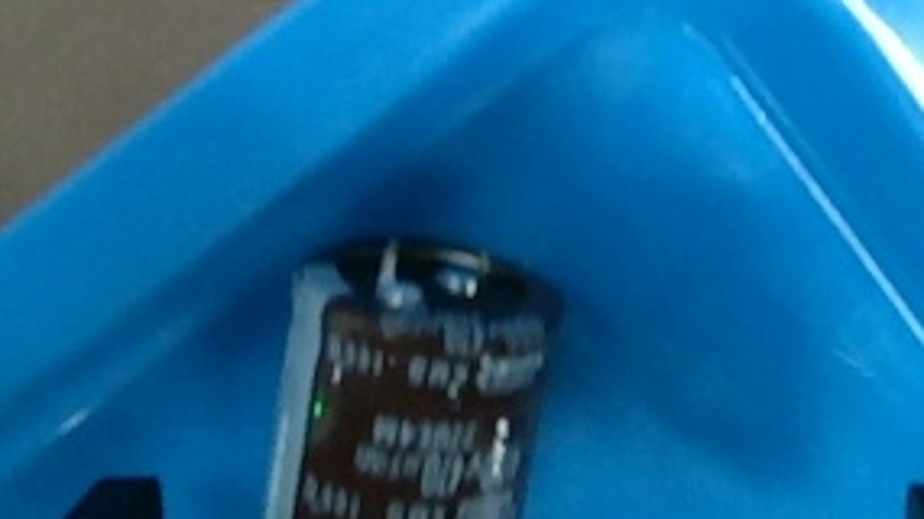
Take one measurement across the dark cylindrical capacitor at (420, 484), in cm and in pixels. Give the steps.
Real size ≈ 2.6 cm
Endpoints: (278, 461), (521, 501)
Apparent size = sqrt((521 - 278)^2 + (501 - 461)^2) = 246 px
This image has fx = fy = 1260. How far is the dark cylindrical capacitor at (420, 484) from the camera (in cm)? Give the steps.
Depth = focal length * real size / apparent size = 1260 * 2.6 / 246 = 13.3 cm
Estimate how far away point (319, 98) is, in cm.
11.8
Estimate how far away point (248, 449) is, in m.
0.154
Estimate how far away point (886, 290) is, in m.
0.161
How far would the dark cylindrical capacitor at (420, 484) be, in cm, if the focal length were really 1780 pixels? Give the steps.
Depth = focal length * real size / apparent size = 1780 * 2.6 / 246 = 18.8 cm
